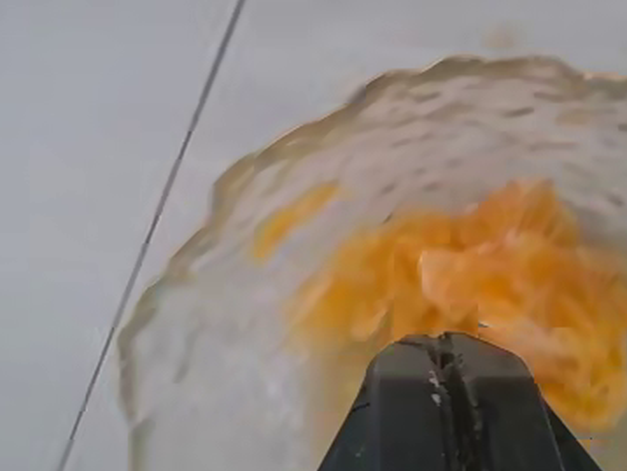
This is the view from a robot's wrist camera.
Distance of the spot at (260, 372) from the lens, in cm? 21.8 cm
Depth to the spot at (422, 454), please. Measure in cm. 6.7 cm
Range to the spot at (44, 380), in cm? 25.8 cm
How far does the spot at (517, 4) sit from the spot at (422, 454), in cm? 17.5 cm
